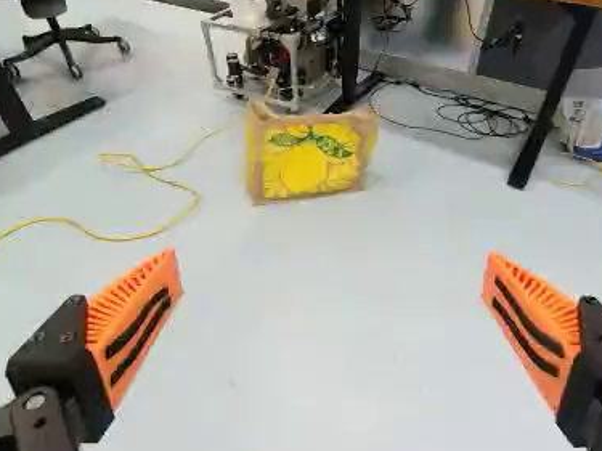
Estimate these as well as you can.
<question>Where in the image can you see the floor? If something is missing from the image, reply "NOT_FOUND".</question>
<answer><317, 325></answer>
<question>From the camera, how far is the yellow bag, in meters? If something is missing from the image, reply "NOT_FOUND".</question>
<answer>1.36</answer>
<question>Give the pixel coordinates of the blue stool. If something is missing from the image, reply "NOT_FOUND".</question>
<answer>NOT_FOUND</answer>
